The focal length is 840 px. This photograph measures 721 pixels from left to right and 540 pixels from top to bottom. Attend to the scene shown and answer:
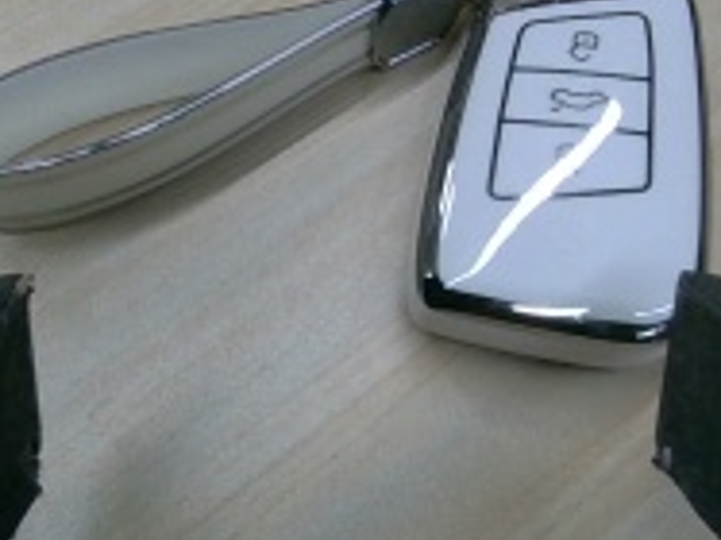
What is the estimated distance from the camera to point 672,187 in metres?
0.12

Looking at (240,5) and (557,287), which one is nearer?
(557,287)

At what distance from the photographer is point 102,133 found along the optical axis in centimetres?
14.0

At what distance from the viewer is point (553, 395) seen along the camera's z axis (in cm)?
12.4

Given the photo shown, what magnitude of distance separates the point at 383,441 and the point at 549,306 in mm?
30

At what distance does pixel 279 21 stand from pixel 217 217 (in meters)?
0.03

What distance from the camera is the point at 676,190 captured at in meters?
0.12

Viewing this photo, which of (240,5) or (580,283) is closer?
(580,283)

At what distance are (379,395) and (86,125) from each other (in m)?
0.07

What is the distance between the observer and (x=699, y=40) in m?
0.14

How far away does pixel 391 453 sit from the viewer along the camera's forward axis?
4.69 inches

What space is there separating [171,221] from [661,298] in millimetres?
74

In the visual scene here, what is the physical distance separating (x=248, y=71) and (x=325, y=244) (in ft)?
0.10

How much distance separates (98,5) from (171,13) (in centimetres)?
1.4

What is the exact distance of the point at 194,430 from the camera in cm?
11.9

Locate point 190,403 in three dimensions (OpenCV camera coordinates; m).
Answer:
(-0.025, 0.019, 0.121)

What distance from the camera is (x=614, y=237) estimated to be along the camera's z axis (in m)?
0.12

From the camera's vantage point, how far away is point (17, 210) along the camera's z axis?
124mm

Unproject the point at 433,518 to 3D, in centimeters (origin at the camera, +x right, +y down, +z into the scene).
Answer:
(1.0, 3.4, 11.6)

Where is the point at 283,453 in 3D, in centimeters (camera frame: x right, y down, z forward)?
(-1.1, 2.6, 11.8)
